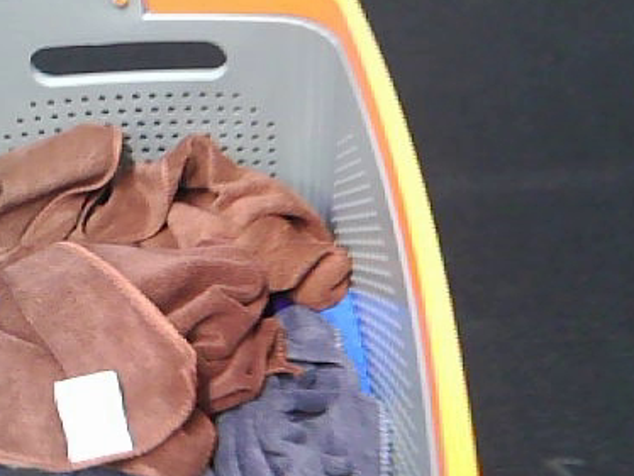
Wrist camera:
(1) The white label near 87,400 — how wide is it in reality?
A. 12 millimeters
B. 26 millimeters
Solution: B
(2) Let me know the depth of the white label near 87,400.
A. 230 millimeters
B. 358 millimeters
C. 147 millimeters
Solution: B
